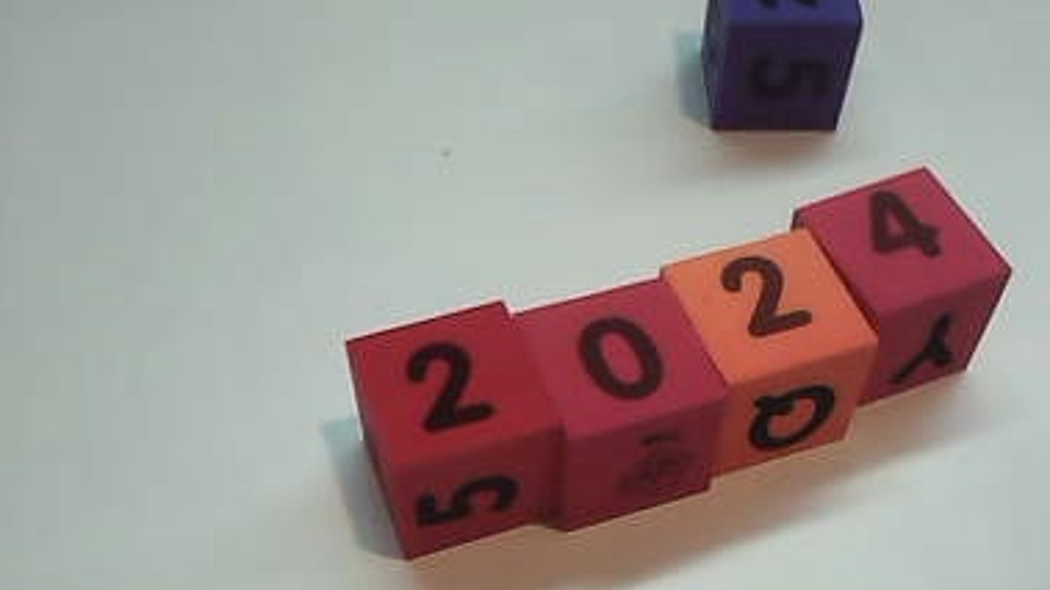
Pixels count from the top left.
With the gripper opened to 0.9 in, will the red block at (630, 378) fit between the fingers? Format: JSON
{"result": false}

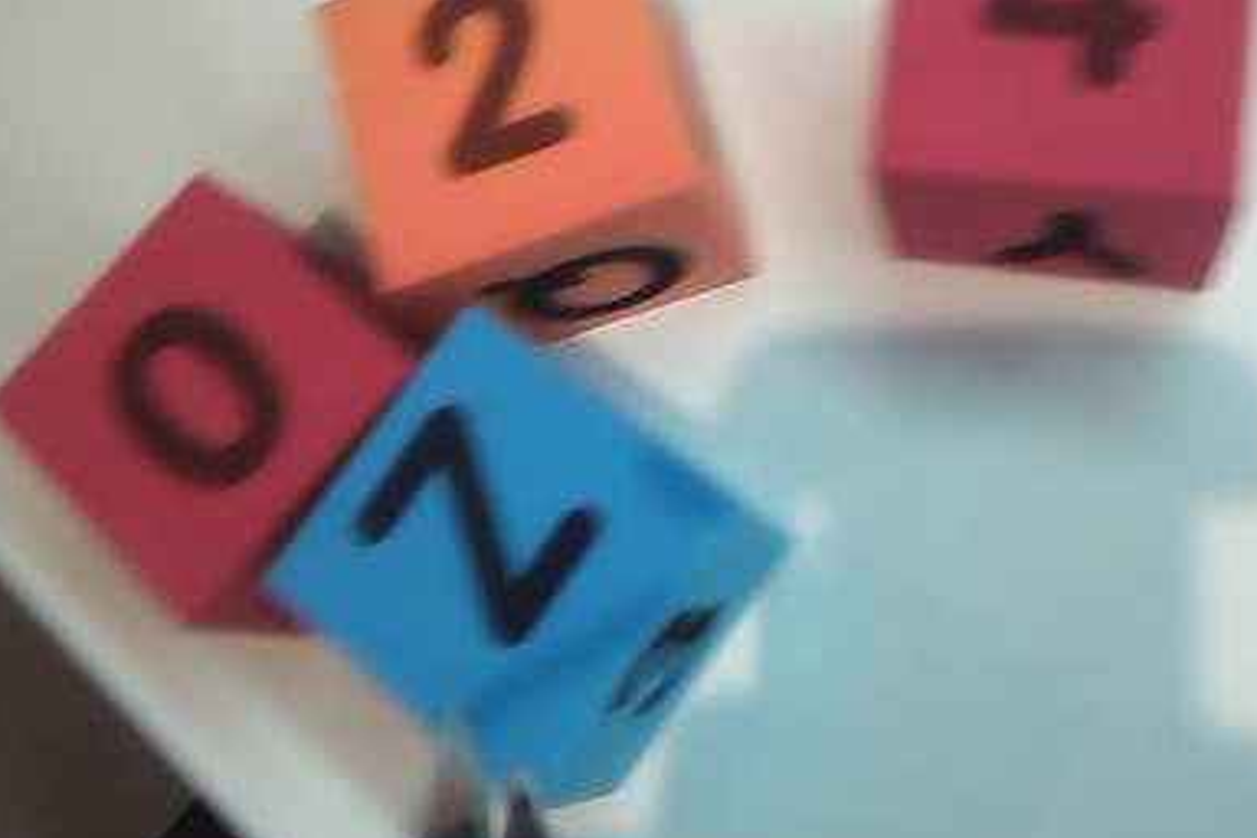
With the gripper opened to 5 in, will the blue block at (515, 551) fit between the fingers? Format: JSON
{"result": true}

